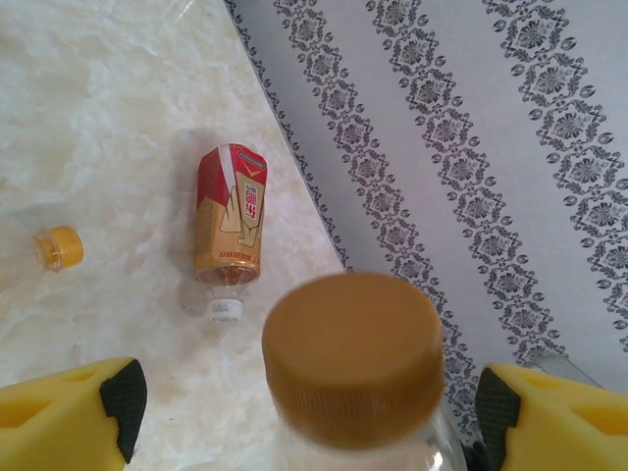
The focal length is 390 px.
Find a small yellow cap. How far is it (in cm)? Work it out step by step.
Position in the image: (59, 247)
Opposite edges: (62, 227), (74, 264)
Size in the image = √((74 − 62)² + (264 − 227)²) = 39 px
Real size ≈ 2.7 cm
Depth = focal length × real size ÷ size in the image = 390 × 2.7 ÷ 39 = 27.0 cm
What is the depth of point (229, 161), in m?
0.39
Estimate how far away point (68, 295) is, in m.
0.30
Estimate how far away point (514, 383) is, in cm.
7.8
